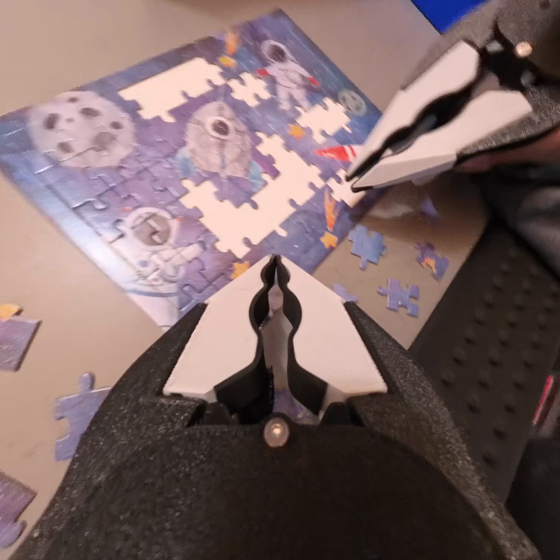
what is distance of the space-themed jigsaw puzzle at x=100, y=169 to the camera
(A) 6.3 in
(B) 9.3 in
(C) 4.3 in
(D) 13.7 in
A
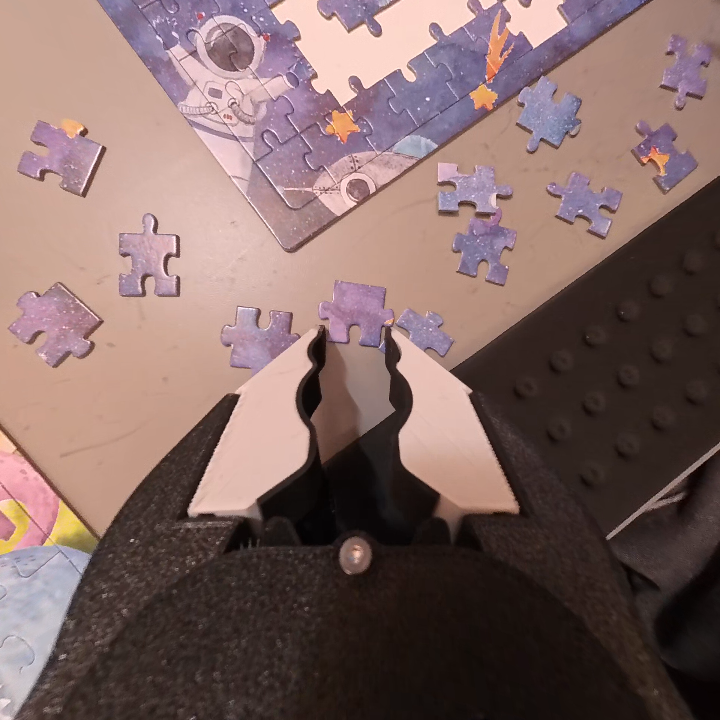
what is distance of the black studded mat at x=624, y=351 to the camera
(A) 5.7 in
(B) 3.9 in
A
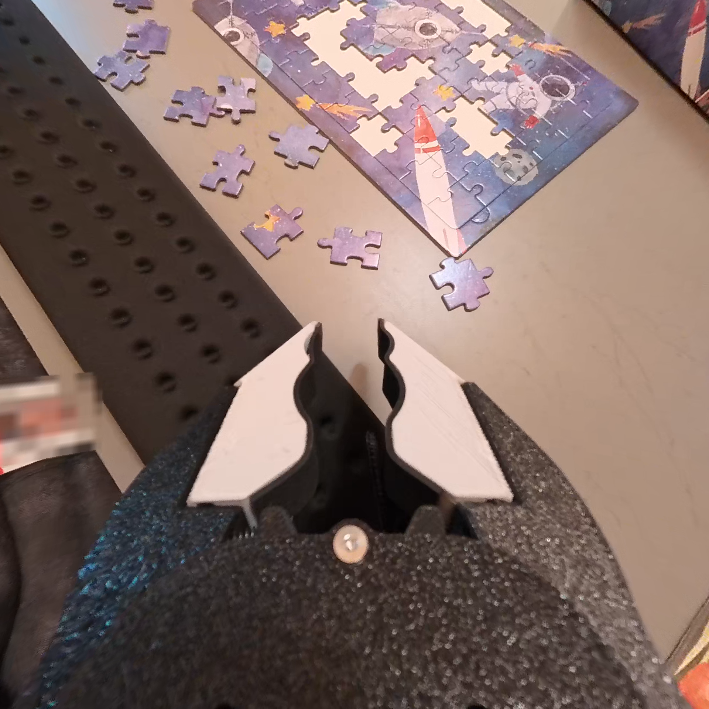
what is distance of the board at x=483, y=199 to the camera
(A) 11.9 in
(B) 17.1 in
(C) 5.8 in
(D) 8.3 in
D
